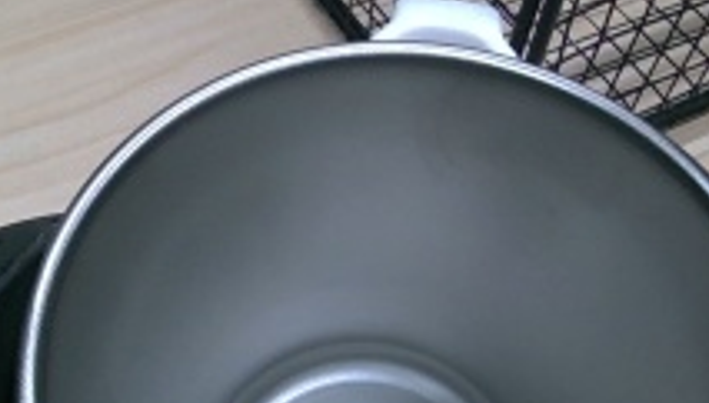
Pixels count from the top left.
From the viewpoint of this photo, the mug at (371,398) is 0.117 meters away.
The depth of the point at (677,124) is 0.235 meters.
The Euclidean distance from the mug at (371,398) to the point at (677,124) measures 0.166 meters.
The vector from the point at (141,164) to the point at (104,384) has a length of 0.026 meters.
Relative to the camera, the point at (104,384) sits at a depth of 0.085 meters.
